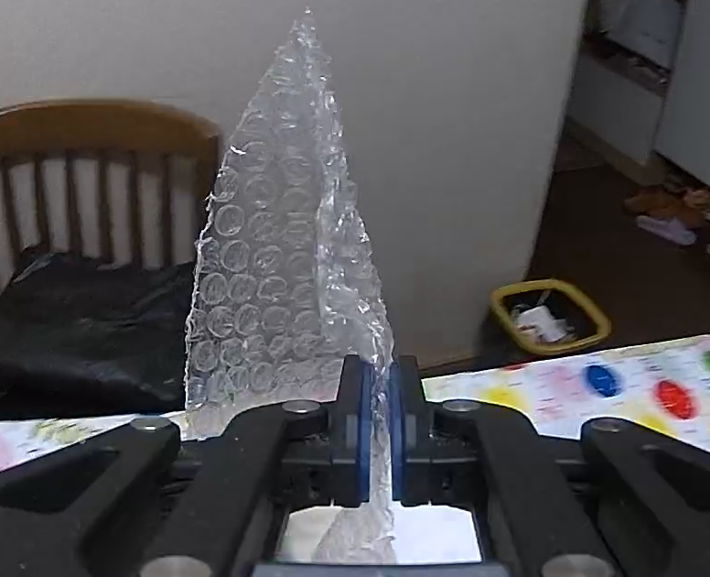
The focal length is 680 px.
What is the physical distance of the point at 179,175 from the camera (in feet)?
3.473

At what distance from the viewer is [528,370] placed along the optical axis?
621 millimetres

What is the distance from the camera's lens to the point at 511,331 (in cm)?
143.4

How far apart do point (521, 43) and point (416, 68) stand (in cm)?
22.2

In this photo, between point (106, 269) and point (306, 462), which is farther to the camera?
point (106, 269)

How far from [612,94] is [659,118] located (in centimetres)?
30.5

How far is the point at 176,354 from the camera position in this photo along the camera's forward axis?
949 millimetres

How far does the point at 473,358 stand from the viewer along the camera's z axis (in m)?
1.649

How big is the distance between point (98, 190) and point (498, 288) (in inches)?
35.47

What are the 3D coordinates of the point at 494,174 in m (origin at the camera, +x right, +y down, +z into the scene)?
(0.286, -0.231, 1.375)

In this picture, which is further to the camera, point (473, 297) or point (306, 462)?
point (473, 297)

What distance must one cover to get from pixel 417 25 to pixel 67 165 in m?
0.638

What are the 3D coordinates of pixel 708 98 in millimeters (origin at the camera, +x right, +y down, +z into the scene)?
(1342, -692, 2281)

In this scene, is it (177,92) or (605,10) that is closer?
(177,92)

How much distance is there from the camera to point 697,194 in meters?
2.481

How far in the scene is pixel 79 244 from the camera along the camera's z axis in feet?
3.607

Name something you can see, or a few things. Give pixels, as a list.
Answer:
- bubble wrap sheet (285,258)

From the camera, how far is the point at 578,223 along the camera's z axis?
2.423 metres
